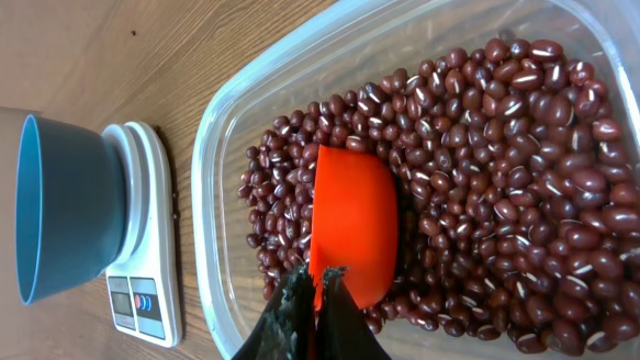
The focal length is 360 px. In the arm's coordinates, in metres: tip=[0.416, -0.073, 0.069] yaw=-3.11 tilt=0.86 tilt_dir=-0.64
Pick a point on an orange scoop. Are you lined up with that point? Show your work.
Orange scoop: pixel (355, 211)
Spot straight below the gripper: (384, 270)
Offset right in the picture ~ -0.007 m
Offset up in the picture ~ 0.019 m
Picture right, in the arm's axes = (cos(yaw), sin(yaw)) = (cos(-3.11), sin(-3.11)) = (-1.000, -0.032)
Picture up, in the arm's axes = (-sin(yaw), cos(yaw)) = (0.032, -1.000)
Move = offset right * picture right + offset up * picture up = -0.007 * (-1.000, -0.032) + 0.019 * (0.032, -1.000) = (0.008, -0.019) m
Target = tip + move = (0.416, -0.073) + (0.008, -0.019) = (0.424, -0.092) m
Length of the move = sqrt(0.008**2 + (-0.019)**2) = 0.021 m
Lined up (within 0.02 m)? 0.021 >= 0.02, so no
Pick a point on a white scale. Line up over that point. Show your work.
White scale: pixel (141, 273)
Spot straight below the gripper: (384, 270)
Offset right in the picture ~ -0.290 m
Offset up in the picture ~ -0.058 m
Picture right, in the arm's axes = (cos(yaw), sin(yaw)) = (cos(-3.11), sin(-3.11)) = (-1.000, -0.032)
Picture up, in the arm's axes = (-sin(yaw), cos(yaw)) = (0.032, -1.000)
Move = offset right * picture right + offset up * picture up = -0.290 * (-1.000, -0.032) + (-0.058) * (0.032, -1.000) = (0.288, 0.067) m
Target = tip + move = (0.416, -0.073) + (0.288, 0.067) = (0.704, -0.006) m
Length of the move = sqrt(0.288**2 + 0.067**2) = 0.296 m
Already lined up (within 0.02 m)? 0.296 >= 0.02, so no
